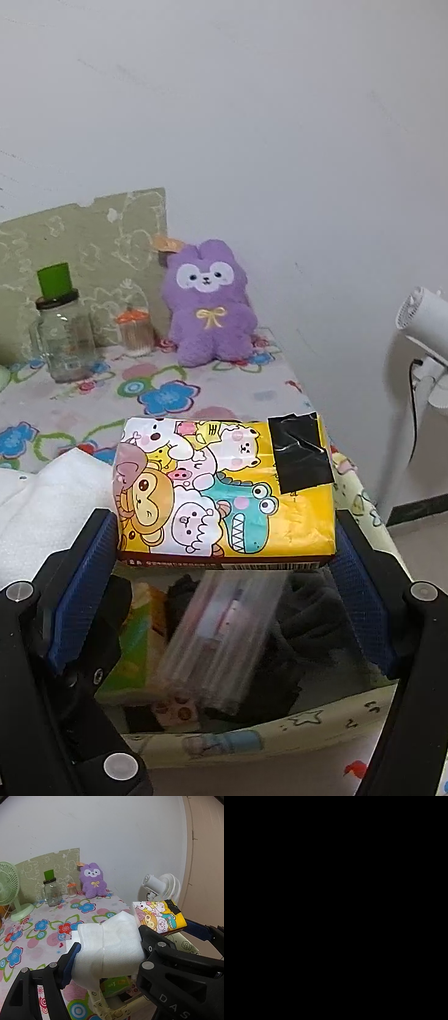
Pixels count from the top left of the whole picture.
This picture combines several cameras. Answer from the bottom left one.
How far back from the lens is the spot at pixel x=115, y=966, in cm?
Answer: 8.1 centimetres
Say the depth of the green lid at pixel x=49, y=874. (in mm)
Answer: 432 millimetres
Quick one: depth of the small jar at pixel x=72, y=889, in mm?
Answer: 559 millimetres
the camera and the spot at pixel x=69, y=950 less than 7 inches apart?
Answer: yes
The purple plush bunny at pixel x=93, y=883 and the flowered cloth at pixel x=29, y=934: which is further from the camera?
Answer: the purple plush bunny
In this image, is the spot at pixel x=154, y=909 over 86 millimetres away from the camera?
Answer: yes
